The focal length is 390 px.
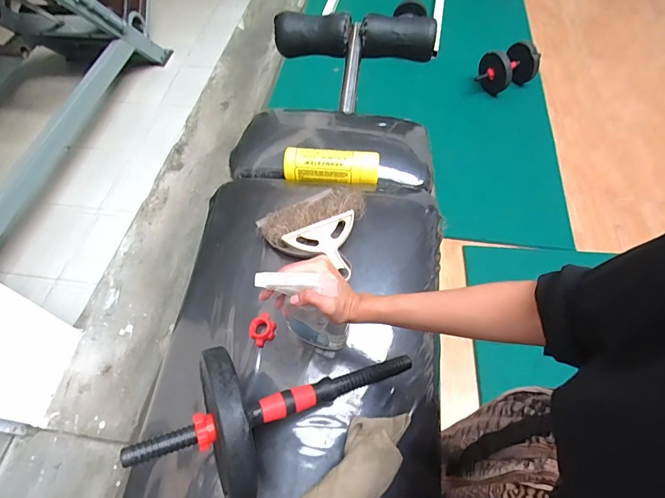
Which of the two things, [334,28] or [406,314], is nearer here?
[406,314]

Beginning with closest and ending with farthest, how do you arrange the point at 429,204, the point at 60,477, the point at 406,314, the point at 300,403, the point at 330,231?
1. the point at 406,314
2. the point at 300,403
3. the point at 330,231
4. the point at 429,204
5. the point at 60,477

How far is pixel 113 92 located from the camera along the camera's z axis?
237.0 centimetres

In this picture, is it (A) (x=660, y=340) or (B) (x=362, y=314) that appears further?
(B) (x=362, y=314)

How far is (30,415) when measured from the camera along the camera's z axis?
1092mm

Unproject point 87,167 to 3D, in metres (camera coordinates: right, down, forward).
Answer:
(-1.264, -0.422, 2.030)

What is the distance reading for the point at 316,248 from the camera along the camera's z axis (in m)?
0.65

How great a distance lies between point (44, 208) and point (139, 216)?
2.472ft

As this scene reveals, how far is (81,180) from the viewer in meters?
1.98

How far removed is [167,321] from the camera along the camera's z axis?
1282 mm

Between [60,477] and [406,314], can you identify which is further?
[60,477]

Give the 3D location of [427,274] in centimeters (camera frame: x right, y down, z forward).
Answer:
(16.9, 4.5, 70.1)

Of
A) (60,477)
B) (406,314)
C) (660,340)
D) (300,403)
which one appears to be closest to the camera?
(660,340)

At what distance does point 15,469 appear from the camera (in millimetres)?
1096

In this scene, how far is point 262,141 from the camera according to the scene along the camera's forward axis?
1.09 m

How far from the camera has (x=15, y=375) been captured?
1049 mm

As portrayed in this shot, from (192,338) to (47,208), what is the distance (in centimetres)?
172.3

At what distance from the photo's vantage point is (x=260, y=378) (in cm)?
63.1

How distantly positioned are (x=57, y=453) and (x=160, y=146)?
1.49 meters

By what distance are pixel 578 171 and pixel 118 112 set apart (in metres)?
2.36

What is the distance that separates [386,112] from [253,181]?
1.55m

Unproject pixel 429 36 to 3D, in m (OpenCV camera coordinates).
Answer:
(0.294, -0.641, 1.185)

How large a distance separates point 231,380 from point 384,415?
0.24 m
